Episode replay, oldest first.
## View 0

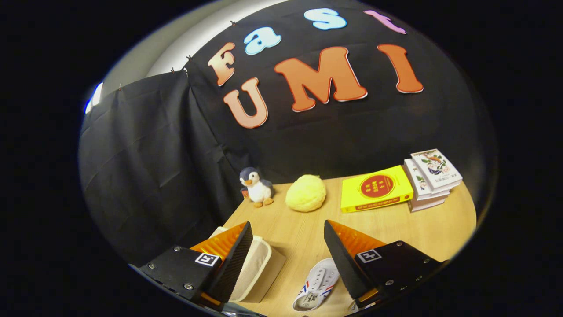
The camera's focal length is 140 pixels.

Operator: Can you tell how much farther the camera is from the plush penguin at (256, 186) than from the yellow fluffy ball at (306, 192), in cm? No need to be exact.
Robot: 15 cm
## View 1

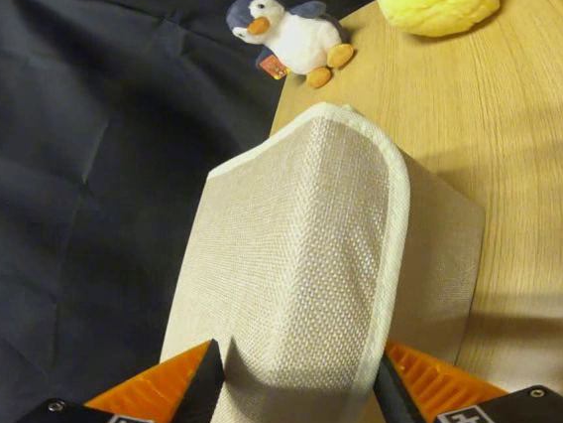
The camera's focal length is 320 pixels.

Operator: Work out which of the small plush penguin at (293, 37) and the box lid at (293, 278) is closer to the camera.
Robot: The box lid
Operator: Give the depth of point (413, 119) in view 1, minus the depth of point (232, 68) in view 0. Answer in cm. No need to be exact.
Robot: -26 cm
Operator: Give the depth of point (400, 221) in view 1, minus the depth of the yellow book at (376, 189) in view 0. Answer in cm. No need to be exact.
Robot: -32 cm
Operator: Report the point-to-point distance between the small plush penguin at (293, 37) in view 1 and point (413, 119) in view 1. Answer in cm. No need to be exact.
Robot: 27 cm
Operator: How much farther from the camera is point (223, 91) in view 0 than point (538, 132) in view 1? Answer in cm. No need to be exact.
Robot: 52 cm
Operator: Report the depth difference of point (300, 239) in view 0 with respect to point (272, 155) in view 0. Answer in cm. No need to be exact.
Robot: -45 cm
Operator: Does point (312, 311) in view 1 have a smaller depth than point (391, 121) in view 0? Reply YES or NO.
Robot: YES
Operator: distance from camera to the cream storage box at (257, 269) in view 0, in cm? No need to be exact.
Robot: 26 cm
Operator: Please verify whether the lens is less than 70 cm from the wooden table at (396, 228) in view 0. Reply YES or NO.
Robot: YES
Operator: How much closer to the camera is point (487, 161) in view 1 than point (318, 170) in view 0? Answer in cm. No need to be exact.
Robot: 54 cm
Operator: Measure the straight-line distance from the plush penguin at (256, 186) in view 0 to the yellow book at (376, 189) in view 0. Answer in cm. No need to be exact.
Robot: 53 cm
